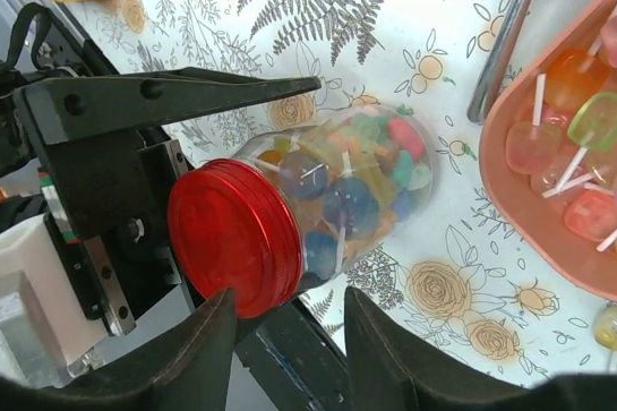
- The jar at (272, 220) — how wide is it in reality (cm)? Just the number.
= 7.1
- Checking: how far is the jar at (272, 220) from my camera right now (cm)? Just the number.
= 16.3
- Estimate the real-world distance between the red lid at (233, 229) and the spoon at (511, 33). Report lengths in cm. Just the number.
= 13.5
